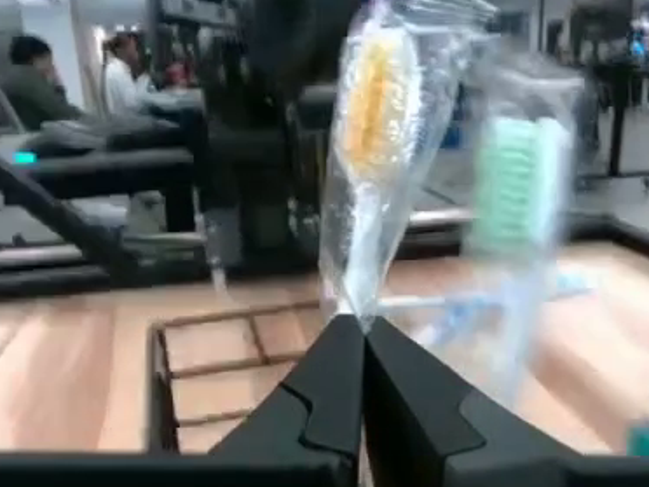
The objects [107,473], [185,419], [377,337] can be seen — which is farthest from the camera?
[185,419]

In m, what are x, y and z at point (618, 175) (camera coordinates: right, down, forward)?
(2.338, -0.542, 4.577)

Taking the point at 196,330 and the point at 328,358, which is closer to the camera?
the point at 328,358

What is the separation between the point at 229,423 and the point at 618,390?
9.17 inches

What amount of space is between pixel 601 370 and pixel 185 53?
1.074 ft

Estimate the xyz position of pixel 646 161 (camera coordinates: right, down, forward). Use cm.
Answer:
(245.2, -62.6, 438.4)

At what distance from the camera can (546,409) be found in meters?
0.330

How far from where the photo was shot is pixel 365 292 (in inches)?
4.31

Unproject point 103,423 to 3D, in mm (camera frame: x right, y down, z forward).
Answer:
(-129, 105, 325)

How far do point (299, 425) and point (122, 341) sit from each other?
39.5 cm

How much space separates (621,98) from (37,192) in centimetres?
482.3

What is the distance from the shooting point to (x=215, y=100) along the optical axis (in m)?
0.464

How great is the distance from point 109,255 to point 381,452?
1.572 ft

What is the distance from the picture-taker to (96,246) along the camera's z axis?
511 mm

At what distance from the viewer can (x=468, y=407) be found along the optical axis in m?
0.069

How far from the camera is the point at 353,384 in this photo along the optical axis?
7.5 cm

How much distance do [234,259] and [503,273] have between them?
1.456 ft

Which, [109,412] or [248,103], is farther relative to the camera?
[248,103]

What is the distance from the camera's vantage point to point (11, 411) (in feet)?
1.110

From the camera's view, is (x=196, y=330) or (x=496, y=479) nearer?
(x=496, y=479)

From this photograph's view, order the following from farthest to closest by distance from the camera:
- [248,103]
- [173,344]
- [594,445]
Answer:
1. [248,103]
2. [173,344]
3. [594,445]

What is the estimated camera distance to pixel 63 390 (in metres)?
0.359

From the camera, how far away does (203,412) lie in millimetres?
332
